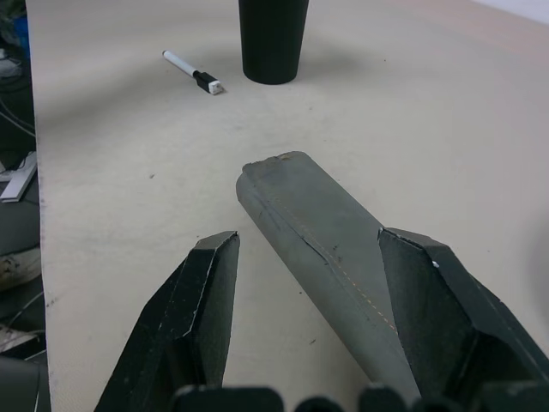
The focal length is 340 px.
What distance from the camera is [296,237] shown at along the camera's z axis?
165 millimetres

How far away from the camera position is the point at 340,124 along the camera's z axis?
29.1cm

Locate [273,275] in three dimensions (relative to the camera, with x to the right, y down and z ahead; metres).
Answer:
(0.002, 0.038, 0.185)

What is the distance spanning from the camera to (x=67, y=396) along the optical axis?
0.455 ft

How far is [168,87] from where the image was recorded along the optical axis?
0.321 meters

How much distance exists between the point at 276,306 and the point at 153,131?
17.7cm

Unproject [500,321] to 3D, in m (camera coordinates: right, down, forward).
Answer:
(0.043, 0.021, 0.062)

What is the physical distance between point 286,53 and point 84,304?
10.53 inches

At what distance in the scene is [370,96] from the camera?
33.0cm

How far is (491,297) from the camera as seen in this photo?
6.6 centimetres

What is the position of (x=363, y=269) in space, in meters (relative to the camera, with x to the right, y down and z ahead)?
(0.042, 0.029, 0.151)

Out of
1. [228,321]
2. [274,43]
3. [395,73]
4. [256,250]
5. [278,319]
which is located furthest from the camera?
[395,73]

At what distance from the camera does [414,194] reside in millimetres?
233

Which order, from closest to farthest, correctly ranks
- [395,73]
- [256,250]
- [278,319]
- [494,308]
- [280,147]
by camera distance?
[494,308] < [278,319] < [256,250] < [280,147] < [395,73]

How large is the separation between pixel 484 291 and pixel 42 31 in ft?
1.712

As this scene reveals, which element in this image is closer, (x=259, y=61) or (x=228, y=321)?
(x=228, y=321)

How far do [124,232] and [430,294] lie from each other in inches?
6.89

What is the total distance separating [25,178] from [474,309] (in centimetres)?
133.9

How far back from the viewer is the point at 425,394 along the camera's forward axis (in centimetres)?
7.4

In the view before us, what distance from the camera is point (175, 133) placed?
270 millimetres

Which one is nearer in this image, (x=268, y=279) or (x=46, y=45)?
(x=268, y=279)

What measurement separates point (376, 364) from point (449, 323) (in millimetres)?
78

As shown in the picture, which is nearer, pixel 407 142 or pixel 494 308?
pixel 494 308
